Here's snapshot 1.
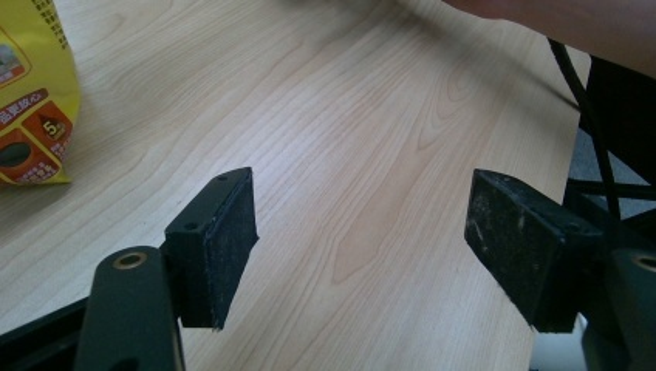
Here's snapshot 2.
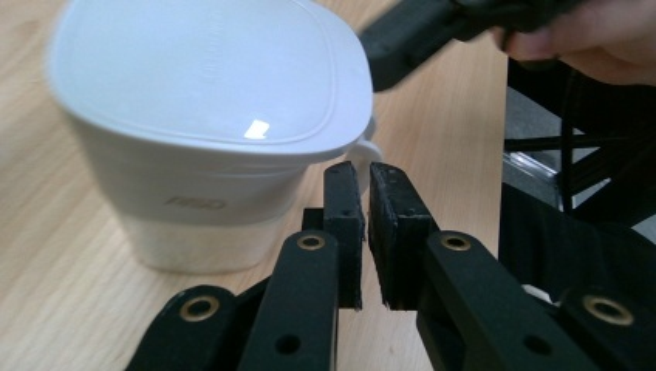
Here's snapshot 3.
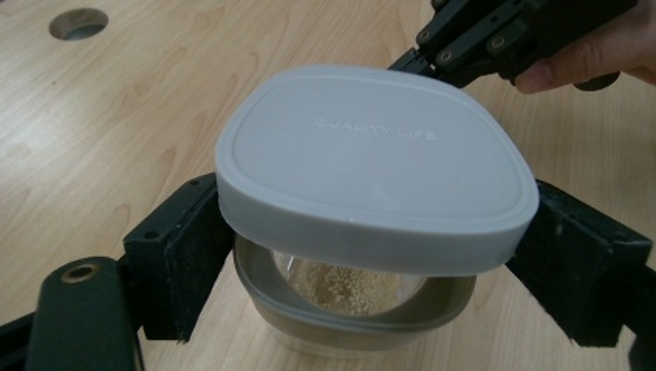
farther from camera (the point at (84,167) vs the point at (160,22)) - the point at (160,22)
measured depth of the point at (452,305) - 8.5 cm
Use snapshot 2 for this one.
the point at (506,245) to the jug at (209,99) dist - 26.4 cm
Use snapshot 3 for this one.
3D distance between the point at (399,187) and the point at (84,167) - 23.8 cm
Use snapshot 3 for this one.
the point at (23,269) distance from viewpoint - 18.9 cm
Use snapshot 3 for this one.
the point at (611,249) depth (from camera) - 6.4 cm
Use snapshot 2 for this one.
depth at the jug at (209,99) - 9.0 cm
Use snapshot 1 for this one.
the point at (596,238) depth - 6.6 cm
